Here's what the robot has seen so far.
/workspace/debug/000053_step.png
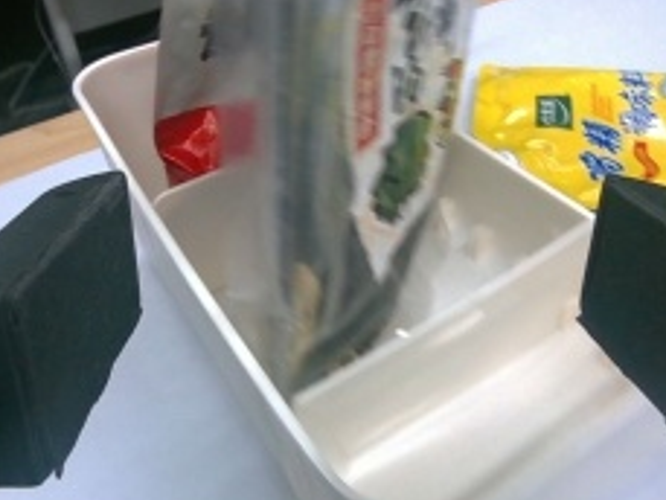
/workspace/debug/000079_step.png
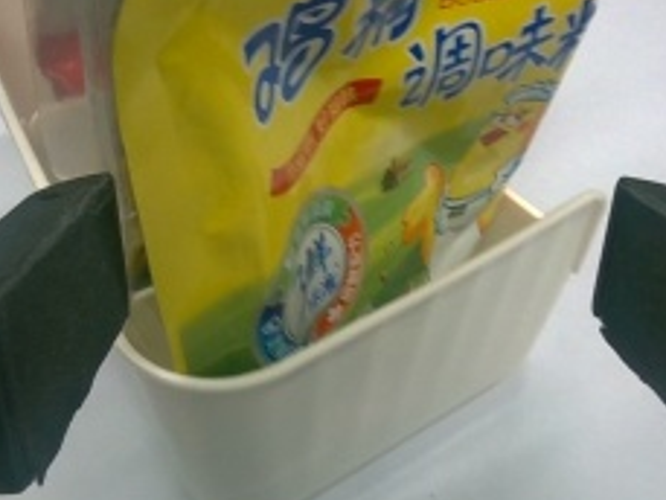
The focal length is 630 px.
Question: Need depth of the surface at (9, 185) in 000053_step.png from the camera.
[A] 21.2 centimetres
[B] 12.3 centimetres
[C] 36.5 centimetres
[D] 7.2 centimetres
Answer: C

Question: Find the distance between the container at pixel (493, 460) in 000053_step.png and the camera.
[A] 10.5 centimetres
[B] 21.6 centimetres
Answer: B

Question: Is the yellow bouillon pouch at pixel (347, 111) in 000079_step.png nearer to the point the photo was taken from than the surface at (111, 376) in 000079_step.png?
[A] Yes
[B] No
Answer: A

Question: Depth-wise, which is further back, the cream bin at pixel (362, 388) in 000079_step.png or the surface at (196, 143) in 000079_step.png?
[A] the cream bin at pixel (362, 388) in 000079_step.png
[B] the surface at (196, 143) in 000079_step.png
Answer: A

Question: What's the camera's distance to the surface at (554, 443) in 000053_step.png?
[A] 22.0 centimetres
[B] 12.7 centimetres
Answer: A

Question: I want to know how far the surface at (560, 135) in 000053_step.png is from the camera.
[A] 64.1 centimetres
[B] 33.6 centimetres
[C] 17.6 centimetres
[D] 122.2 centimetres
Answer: B

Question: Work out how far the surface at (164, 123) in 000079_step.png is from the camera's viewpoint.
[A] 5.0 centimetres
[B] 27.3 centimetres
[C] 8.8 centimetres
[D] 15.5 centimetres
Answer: C

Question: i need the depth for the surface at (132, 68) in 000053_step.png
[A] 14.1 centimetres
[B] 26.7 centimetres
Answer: B

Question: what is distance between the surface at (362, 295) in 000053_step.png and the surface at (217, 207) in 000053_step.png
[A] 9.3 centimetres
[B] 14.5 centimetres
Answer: A

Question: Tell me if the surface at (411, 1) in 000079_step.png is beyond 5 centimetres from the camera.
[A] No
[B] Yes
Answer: B

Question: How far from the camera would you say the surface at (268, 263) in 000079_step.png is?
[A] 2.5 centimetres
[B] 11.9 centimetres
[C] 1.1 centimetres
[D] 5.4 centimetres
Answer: B

